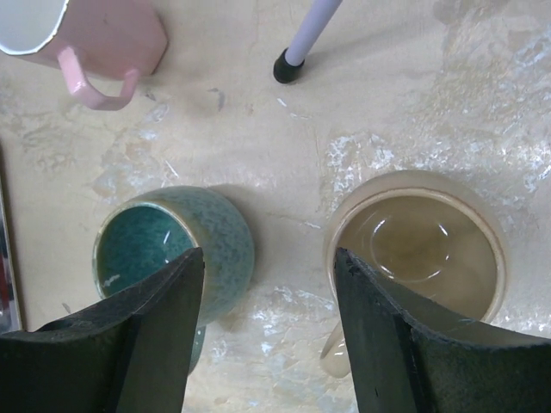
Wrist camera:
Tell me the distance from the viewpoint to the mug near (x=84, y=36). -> Maybe 23.6 cm.
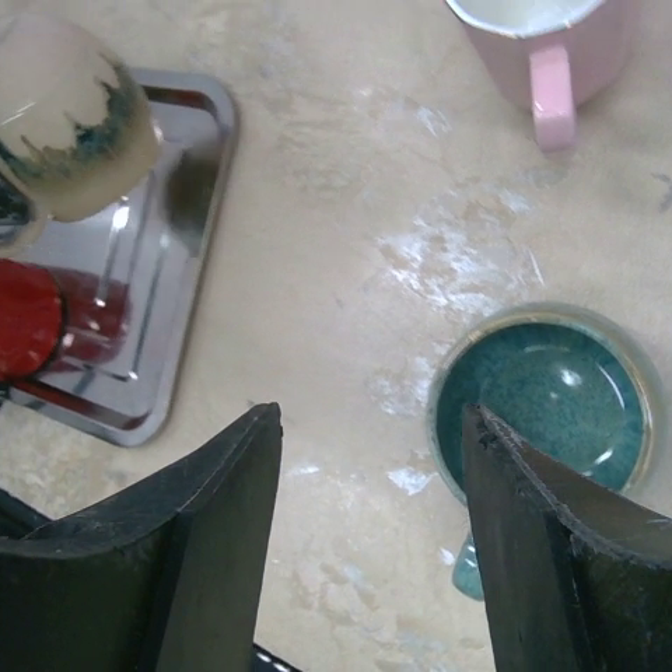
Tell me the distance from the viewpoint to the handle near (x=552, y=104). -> Maybe 23.5 cm.
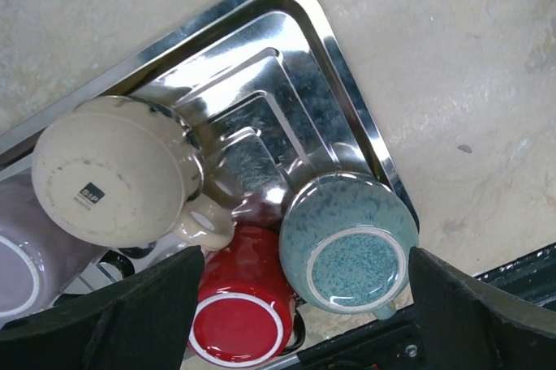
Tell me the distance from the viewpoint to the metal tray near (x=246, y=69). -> Maybe 26.5 cm.
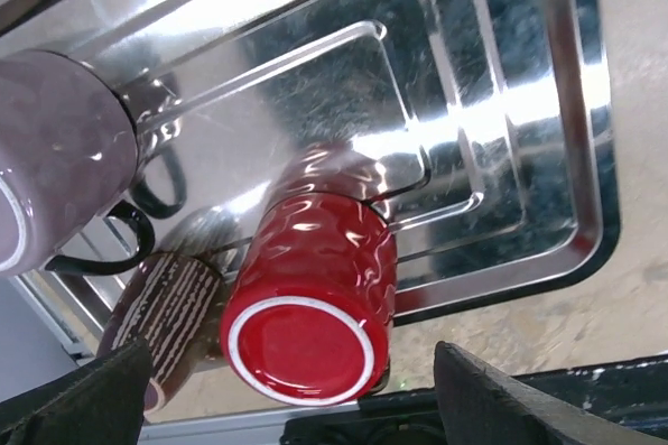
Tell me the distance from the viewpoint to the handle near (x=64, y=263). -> Maybe 23.4 cm.
